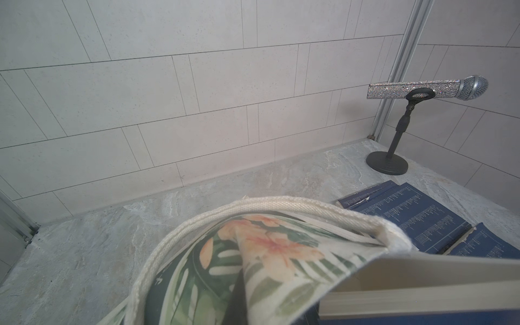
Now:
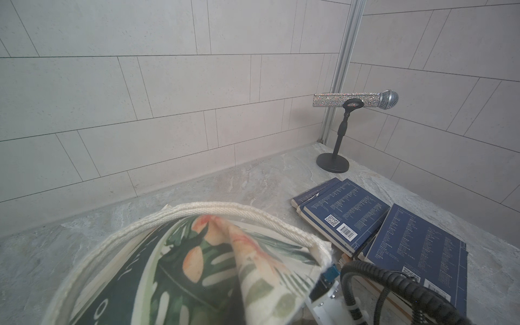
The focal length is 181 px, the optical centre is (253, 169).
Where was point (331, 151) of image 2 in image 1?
[386, 149]
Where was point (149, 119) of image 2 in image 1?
[197, 114]
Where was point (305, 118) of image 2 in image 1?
[354, 112]
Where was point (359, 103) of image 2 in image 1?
[429, 93]
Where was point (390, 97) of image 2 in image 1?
[475, 85]
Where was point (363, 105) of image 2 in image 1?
[434, 95]
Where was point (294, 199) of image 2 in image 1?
[339, 201]
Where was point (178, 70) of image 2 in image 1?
[225, 65]
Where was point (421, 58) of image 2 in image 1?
out of view
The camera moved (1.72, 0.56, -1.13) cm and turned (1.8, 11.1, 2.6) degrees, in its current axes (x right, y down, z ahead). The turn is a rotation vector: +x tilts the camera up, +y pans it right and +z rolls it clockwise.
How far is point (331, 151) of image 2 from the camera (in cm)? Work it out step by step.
In image 1: (386, 149)
Lens distortion: small
Corrected for the turn = (386, 149) rotated by (-1.8, -11.1, -2.6) degrees = (337, 152)
Parallax in x = 337 − 331 = 6 px, too small to triangulate
Depth ≈ 76.1 cm
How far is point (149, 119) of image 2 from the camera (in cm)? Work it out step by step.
In image 1: (197, 114)
Lens distortion: small
Corrected for the turn = (197, 114) rotated by (-1.8, -11.1, -2.6) degrees = (154, 119)
Parallax in x = 154 − 149 = 5 px, too small to triangulate
Depth ≈ 46.8 cm
